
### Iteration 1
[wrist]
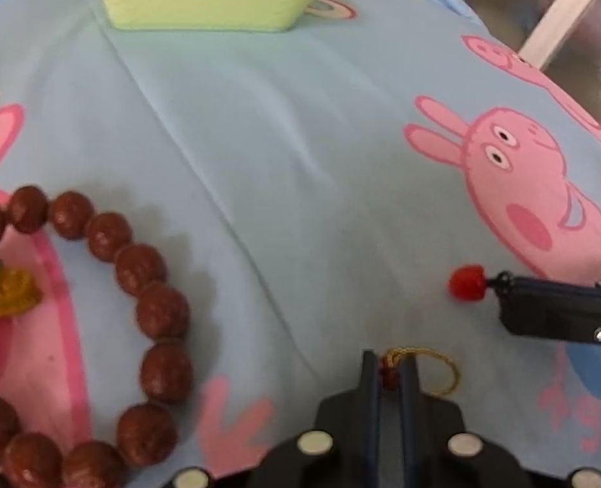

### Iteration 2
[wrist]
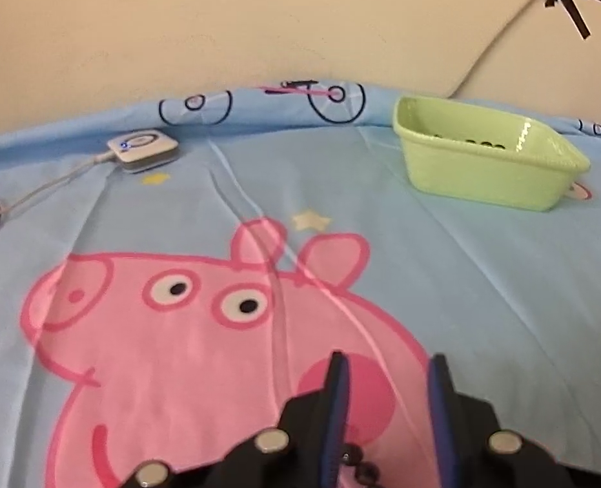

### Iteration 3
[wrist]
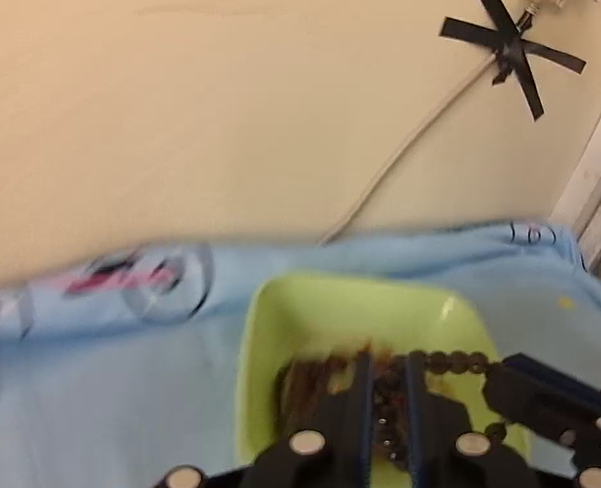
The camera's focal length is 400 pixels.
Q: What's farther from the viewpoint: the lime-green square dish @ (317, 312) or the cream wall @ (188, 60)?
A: the lime-green square dish
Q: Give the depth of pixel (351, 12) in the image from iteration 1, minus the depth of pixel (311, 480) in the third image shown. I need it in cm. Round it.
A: 25 centimetres
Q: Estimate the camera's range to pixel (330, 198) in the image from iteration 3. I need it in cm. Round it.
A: 35 centimetres
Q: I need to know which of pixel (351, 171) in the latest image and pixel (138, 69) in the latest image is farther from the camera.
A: pixel (351, 171) in the latest image
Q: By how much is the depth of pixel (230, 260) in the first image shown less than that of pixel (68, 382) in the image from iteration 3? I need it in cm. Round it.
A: 11 centimetres
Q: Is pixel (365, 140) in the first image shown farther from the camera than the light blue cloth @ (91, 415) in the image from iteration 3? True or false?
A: false
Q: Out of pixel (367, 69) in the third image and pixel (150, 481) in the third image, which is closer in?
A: pixel (150, 481) in the third image
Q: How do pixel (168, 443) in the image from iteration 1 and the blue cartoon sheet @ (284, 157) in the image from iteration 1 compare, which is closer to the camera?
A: pixel (168, 443) in the image from iteration 1
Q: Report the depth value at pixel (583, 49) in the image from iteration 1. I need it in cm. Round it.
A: 42 centimetres
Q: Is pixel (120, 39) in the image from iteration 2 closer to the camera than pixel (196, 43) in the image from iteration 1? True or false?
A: false
